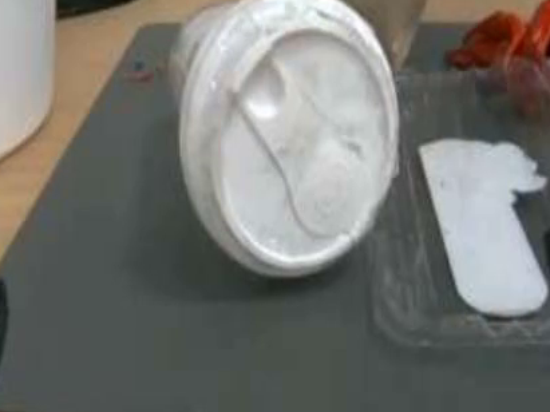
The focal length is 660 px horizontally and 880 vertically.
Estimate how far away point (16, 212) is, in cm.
33.2
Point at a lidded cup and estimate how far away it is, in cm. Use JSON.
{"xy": [284, 130], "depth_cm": 24.2}
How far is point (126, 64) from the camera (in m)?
0.496
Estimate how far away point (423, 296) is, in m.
0.253
